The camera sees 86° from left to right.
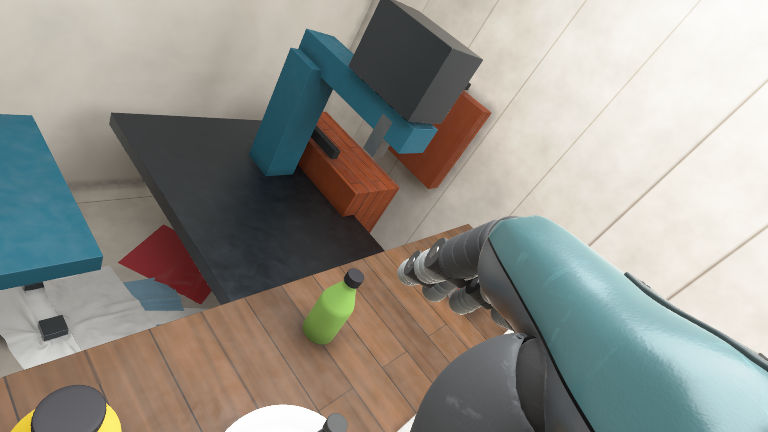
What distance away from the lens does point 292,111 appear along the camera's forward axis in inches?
54.90

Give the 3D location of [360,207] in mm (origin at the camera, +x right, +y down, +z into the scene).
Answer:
(-94, -34, 1634)

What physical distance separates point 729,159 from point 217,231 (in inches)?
62.28

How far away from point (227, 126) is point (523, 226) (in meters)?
1.716

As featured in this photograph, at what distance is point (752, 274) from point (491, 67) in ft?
3.743

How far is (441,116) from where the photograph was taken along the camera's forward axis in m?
1.235

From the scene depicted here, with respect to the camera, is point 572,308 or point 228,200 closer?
point 572,308

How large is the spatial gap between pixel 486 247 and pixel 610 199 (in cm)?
157.2

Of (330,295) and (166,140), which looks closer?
(330,295)

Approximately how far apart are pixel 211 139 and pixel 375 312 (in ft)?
3.256

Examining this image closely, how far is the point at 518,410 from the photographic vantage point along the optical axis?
87 mm

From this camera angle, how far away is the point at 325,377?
778 millimetres

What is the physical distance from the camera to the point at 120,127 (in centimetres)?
134.4

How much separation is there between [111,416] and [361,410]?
0.416m

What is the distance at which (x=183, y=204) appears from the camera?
1.229 meters

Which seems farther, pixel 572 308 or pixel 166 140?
pixel 166 140

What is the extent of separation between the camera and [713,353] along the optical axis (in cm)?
6.9

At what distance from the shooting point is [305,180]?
1650 mm

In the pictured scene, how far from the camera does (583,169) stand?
1.532 metres

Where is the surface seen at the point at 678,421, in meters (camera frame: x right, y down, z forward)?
(0.044, 0.031, 0.062)

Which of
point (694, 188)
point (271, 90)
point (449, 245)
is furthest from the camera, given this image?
point (271, 90)

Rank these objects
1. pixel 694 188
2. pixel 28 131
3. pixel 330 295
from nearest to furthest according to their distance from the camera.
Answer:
1. pixel 330 295
2. pixel 28 131
3. pixel 694 188

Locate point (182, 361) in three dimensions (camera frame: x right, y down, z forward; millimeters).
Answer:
(-329, 237, 669)
